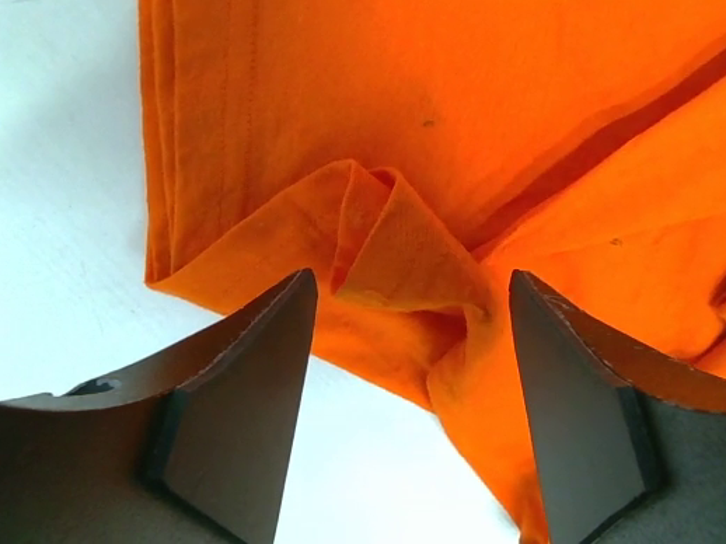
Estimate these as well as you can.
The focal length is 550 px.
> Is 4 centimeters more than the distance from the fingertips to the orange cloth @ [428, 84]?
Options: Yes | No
No
